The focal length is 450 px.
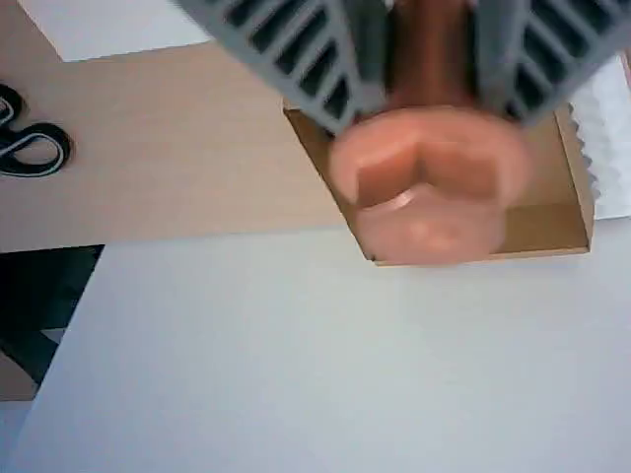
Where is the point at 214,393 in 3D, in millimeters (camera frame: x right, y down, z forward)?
(-91, 163, 451)

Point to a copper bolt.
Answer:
(431,187)

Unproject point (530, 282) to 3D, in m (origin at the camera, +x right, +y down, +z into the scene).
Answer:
(0.246, 0.056, 0.490)

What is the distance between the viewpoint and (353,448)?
0.416 meters

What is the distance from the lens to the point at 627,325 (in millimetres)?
441

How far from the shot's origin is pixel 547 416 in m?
0.412

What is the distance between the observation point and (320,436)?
0.425 metres

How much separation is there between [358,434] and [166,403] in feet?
0.617

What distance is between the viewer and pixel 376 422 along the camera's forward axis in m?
0.428

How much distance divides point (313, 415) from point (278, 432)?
0.119 feet

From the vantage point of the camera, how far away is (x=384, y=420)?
42.9cm

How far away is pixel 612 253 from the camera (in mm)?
485

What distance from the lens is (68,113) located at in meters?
0.488

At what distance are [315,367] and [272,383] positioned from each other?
0.153ft
